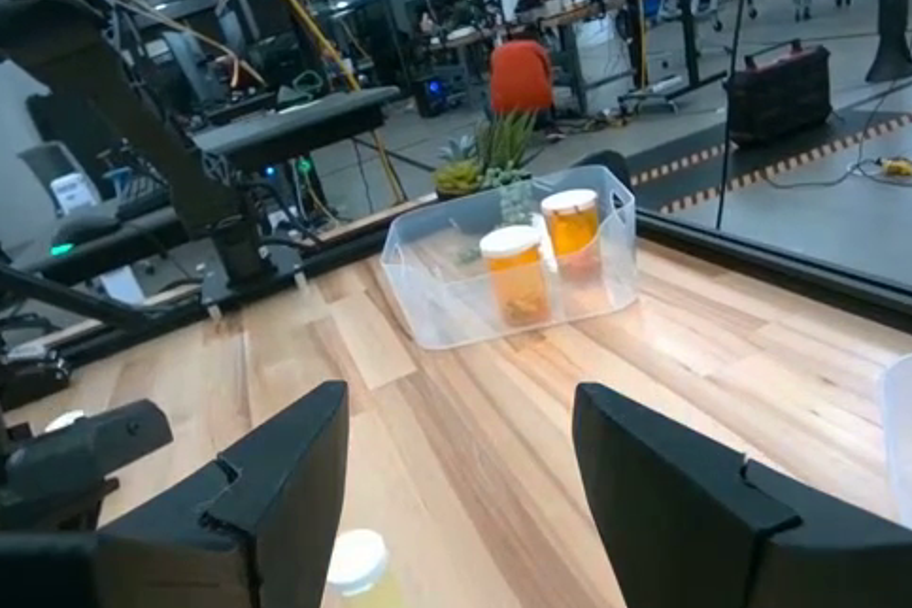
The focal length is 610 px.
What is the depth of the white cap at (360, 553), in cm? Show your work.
Physical span: about 2.5 cm
Endpoints: (350, 595), (366, 531)
Span in pixels = sqrt((366 - 350)^2 + (595 - 531)^2) = 66 px
Depth = focal length * physical span / span in pixels = 610 * 2.5 / 66 = 23.1 cm
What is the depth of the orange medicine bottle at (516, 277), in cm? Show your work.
Physical span: about 7.9 cm
Endpoints: (508, 227), (524, 325)
Span in pixels = sqrt((524 - 508)^2 + (325 - 227)^2) = 99 px
Depth = focal length * physical span / span in pixels = 610 * 7.9 / 99 = 48.7 cm
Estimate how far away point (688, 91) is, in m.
4.113
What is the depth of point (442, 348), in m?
0.499
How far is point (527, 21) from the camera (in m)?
4.271
